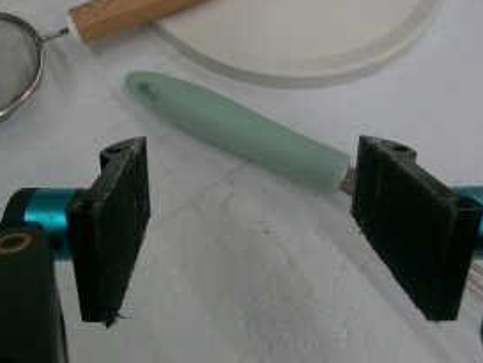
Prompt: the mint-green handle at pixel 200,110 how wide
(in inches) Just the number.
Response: 0.9

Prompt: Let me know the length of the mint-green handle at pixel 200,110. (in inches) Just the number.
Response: 4.9

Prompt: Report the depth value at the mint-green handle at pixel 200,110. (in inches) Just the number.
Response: 7.7

